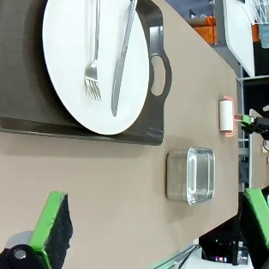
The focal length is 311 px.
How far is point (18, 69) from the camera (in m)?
0.344
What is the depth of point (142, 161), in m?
0.584
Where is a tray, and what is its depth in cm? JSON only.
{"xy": [8, 30], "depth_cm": 33.1}
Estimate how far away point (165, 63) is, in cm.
63.6
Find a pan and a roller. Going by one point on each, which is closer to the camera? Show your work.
Pan: at (188, 174), depth: about 63.2 cm
Roller: at (227, 116), depth: about 105.4 cm
Depths: 63.2 < 105.4
Closer to the camera: pan
